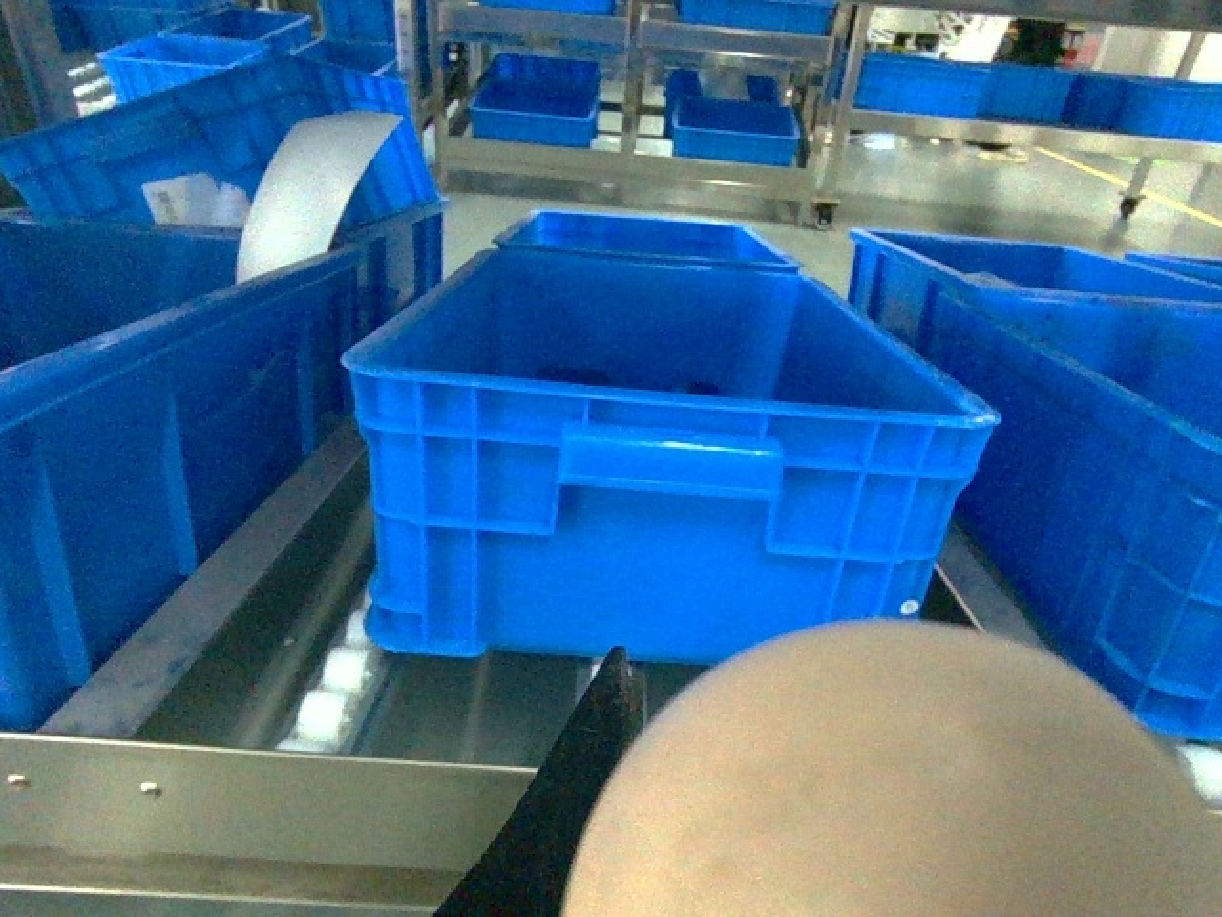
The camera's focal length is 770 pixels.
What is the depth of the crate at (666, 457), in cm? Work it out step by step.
Physical size ≈ 29.0 cm
Opposite edges: (370, 447), (973, 469)
Apparent size = √((973 − 370)² + (469 − 447)²) = 603 px
Depth = focal length × physical size / apparent size = 770 × 29.0 / 603 = 37.0 cm
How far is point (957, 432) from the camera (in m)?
0.36
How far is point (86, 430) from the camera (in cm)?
35.3
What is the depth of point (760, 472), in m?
0.35
